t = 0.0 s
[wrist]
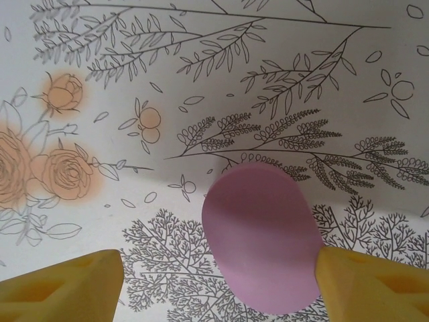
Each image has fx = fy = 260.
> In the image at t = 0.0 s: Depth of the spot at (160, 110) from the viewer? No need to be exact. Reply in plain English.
It's roughly 5 in from the lens.
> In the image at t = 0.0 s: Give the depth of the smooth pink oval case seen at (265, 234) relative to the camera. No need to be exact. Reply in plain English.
About 4 in from the camera.
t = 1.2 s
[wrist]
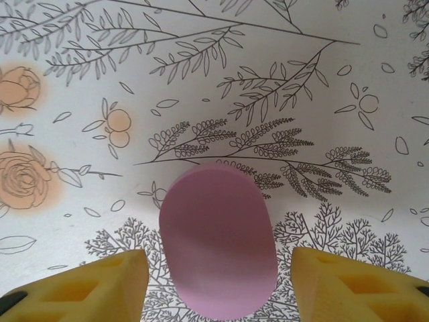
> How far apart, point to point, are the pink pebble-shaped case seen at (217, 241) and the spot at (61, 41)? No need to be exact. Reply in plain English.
Around 4 in.
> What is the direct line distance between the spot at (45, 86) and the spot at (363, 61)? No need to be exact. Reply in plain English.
Approximately 5 in.
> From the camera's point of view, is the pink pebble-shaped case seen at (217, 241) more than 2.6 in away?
yes
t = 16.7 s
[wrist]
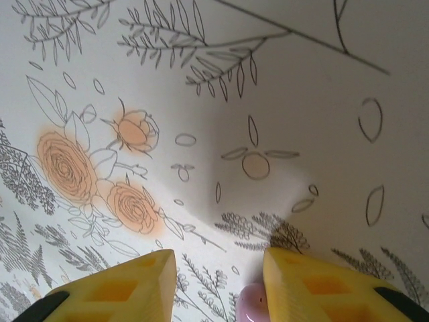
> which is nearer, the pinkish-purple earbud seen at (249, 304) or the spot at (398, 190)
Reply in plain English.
The spot at (398, 190), by the look of it.
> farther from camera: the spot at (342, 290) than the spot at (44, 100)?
no
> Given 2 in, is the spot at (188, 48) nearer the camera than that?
no
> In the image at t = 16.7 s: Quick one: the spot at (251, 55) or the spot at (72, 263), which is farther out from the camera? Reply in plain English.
The spot at (72, 263) lies farther out.
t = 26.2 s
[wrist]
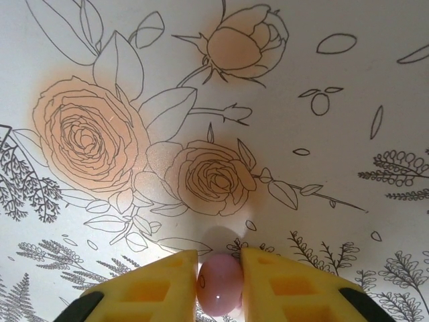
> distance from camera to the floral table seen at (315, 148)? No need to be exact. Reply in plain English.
The depth is 3 in.
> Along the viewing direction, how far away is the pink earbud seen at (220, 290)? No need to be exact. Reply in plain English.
Close to 3 in.
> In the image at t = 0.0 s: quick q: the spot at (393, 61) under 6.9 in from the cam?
yes
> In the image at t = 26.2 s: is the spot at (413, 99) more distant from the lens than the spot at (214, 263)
no
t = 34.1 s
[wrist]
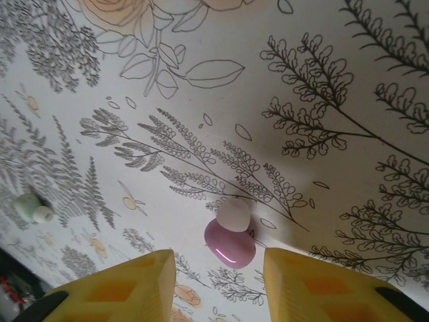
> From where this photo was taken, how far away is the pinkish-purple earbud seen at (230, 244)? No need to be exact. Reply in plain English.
4 in.
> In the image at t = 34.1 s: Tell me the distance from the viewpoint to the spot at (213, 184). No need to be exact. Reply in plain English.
The camera is 4 in from the spot at (213, 184).
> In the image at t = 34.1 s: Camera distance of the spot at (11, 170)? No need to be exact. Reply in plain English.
Roughly 8 in from the viewpoint.
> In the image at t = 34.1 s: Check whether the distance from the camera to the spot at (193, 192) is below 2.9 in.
no
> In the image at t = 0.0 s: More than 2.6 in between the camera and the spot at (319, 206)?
yes
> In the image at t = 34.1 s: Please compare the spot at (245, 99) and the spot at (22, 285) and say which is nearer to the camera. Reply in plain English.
Looks like the spot at (245, 99).
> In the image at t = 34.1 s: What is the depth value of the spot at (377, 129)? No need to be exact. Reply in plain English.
About 3 in.
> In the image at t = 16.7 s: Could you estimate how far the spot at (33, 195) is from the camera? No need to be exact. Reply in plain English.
That's 6 in.
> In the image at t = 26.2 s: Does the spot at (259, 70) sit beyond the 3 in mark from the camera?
no
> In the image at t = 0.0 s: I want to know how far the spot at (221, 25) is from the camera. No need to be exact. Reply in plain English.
The spot at (221, 25) sits about 4 in away.
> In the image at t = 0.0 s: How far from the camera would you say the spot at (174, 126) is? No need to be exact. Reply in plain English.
It's 5 in away.
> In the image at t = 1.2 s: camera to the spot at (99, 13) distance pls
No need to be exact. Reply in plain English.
Depth: 4 in.
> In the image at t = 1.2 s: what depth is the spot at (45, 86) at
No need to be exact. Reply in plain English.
The camera is 4 in from the spot at (45, 86).
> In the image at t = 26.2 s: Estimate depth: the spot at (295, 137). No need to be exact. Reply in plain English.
Depth: 3 in.
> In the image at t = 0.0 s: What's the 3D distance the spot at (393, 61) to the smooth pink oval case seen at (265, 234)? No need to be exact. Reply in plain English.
Estimated: 3 in.
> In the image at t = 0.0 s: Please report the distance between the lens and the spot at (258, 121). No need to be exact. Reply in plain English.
I'd say 4 in.
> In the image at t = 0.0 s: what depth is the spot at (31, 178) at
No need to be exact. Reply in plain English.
About 5 in from the camera.
